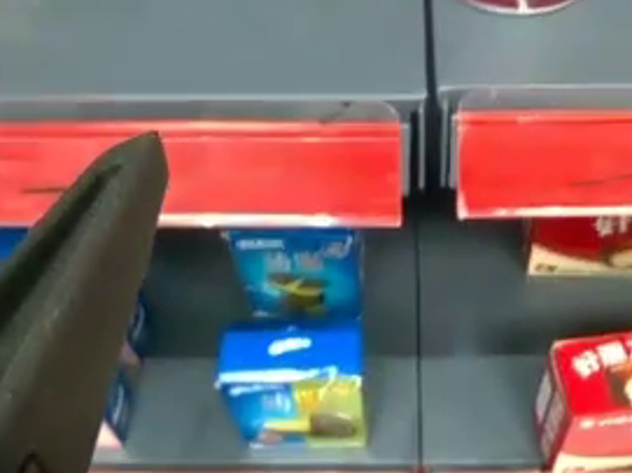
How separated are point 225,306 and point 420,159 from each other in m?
0.40

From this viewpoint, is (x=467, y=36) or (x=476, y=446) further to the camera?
(x=476, y=446)

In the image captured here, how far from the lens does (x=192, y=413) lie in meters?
0.58

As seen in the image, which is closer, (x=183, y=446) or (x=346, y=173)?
(x=346, y=173)

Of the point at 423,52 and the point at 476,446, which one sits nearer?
the point at 423,52

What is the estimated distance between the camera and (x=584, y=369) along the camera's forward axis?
0.49 meters

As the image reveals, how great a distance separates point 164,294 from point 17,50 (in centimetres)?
37.8

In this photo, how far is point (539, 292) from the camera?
632mm

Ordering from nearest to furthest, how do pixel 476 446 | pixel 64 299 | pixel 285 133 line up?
pixel 64 299 → pixel 285 133 → pixel 476 446

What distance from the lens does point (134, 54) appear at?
0.909 ft

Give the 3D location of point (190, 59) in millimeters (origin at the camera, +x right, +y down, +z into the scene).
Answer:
(-44, -63, 273)

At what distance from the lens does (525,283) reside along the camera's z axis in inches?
25.18

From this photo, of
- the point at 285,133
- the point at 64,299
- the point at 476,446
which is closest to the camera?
the point at 64,299

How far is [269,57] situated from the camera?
0.889ft

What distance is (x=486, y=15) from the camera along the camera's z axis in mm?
273

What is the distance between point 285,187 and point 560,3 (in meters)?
0.12

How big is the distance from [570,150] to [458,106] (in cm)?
4.2

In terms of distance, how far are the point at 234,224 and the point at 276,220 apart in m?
0.01

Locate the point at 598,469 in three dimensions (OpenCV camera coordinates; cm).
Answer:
(20.5, 17.0, 54.7)

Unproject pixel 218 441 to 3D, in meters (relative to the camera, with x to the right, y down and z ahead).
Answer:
(-0.068, 0.146, 0.571)

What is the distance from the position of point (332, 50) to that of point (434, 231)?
42.4 centimetres

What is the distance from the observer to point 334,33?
0.28 m

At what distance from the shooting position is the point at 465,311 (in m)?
0.63
